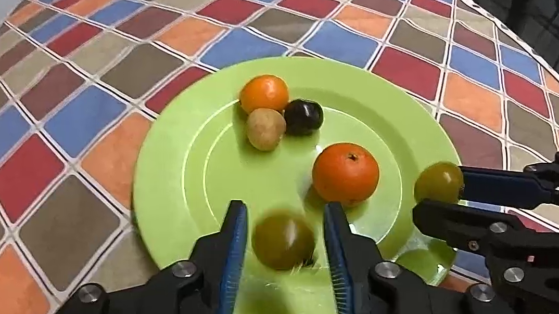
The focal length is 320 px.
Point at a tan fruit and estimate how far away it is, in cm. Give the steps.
Pixel: (265, 129)
Endpoints: (265, 108), (265, 152)
Apparent size = 152 - 108 = 44 px
Real size: about 2.9 cm
Distance from the camera = focal length * real size / apparent size = 320 * 2.9 / 44 = 21.1 cm
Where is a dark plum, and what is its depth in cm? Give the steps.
Pixel: (303, 116)
Endpoints: (303, 99), (303, 135)
Apparent size = 135 - 99 = 36 px
Real size: about 2.6 cm
Distance from the camera = focal length * real size / apparent size = 320 * 2.6 / 36 = 23.1 cm
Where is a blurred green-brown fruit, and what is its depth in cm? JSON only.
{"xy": [283, 241], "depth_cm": 11.0}
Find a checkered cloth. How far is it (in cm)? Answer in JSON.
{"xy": [237, 20], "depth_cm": 35.8}
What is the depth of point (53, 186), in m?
0.192
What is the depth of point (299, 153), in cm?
22.2
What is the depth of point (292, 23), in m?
0.357
